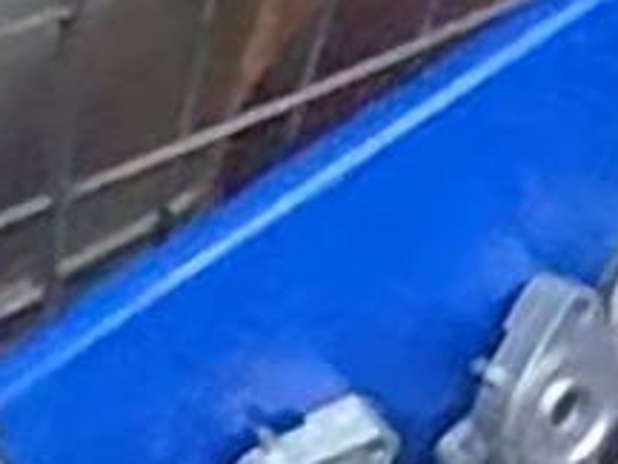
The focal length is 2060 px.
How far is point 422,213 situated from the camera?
0.823m

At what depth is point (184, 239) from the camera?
71.4 cm

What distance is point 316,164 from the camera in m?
0.724

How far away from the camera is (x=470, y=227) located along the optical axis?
854 mm
